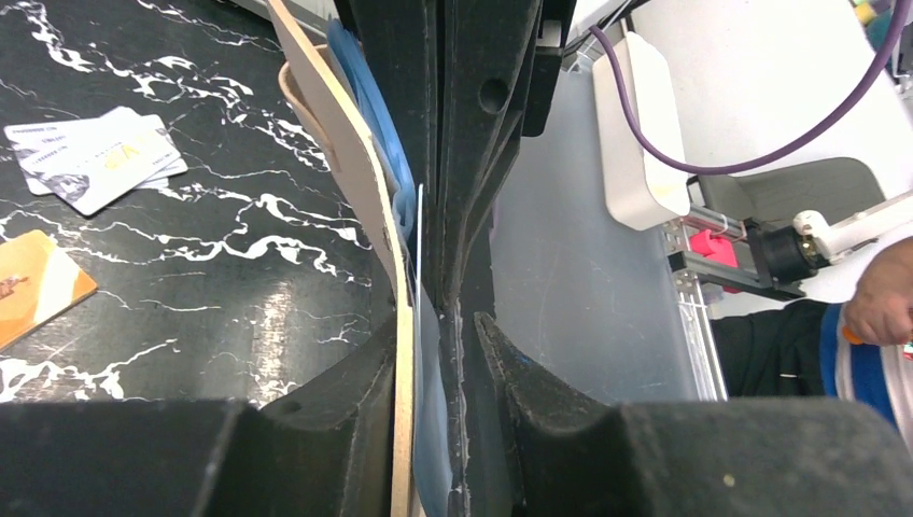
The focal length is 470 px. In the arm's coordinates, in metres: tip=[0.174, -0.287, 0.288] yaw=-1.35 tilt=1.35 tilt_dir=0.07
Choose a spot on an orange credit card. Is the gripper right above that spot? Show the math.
Orange credit card: at (45, 284)
Spot straight below the gripper: (246, 407)
Offset right in the image ≈ -0.140 m
Offset up in the image ≈ 0.067 m
Image right, in the arm's axes = (cos(yaw), sin(yaw)) = (cos(-1.35), sin(-1.35)) = (0.219, -0.976)
Image up, in the arm's axes = (-sin(yaw), cos(yaw)) = (0.976, 0.219)
Move = offset right × image right + offset up × image up = -0.140 × (0.219, -0.976) + 0.067 × (0.976, 0.219) = (0.035, 0.151) m
New position = tip + move = (0.174, -0.287) + (0.035, 0.151) = (0.209, -0.136) m
Length of the move = √(0.035² + 0.151²) = 0.155 m
Lined up (within 0.02 m)? 0.155 ≥ 0.02, so no
